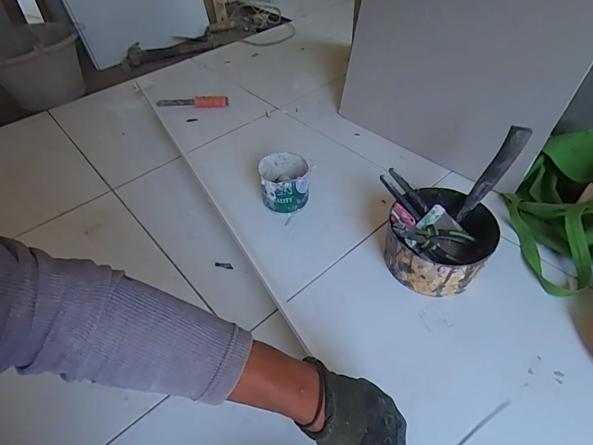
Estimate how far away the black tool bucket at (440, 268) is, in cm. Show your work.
Endpoints: (385, 240), (499, 240)
Real span ≈ 20.0 cm
Apparent span = 499 - 385 = 114 px
Focal length ≈ 360 px
Depth = focal length × real span / apparent span = 360 × 20.0 / 114 = 63.2 cm
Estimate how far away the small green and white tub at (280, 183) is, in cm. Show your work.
Endpoints: (284, 151), (284, 214)
Real span ≈ 13.0 cm
Apparent span = 214 - 151 = 63 px
Depth = focal length × real span / apparent span = 360 × 13.0 / 63 = 74.3 cm
